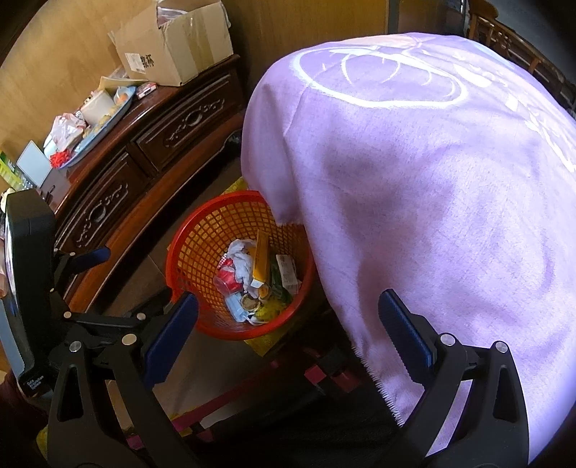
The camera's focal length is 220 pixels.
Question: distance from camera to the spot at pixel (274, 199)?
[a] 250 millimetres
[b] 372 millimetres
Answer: [a]

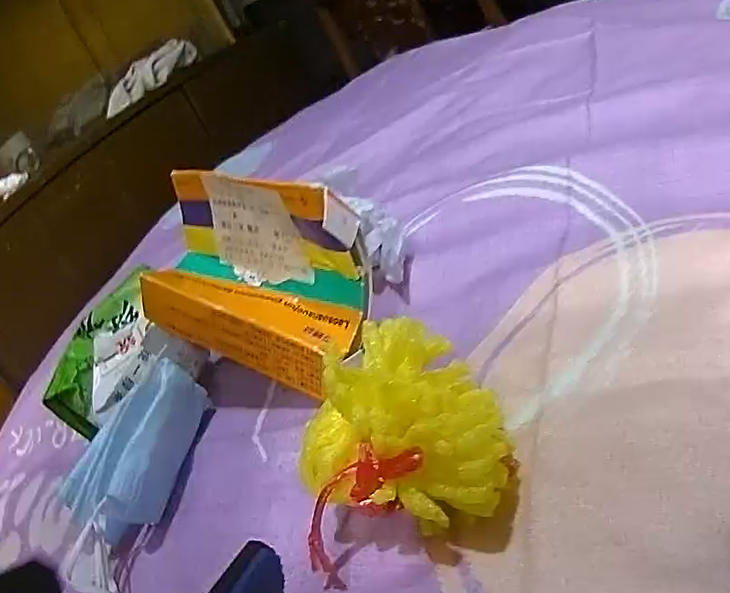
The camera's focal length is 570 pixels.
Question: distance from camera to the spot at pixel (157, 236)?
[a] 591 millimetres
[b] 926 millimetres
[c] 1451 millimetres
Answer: [a]

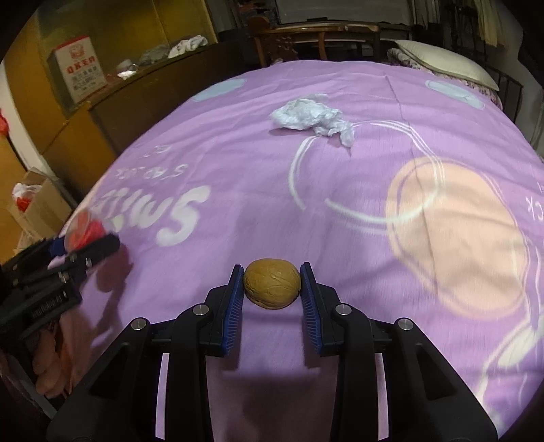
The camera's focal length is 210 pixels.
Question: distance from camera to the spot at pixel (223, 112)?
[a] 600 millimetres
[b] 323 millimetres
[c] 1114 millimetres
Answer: [b]

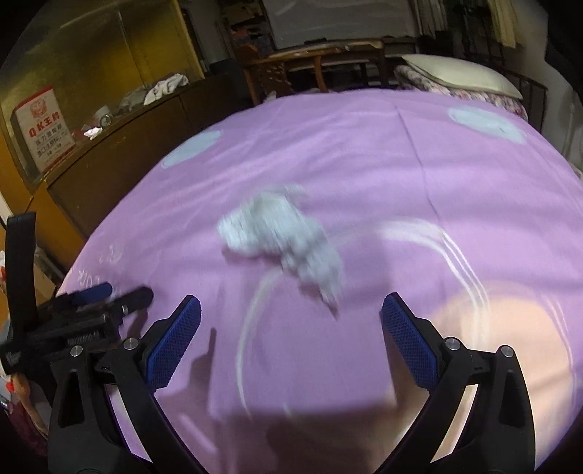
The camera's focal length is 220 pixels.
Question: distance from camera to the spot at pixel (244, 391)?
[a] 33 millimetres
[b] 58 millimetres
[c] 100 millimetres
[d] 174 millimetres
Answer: [c]

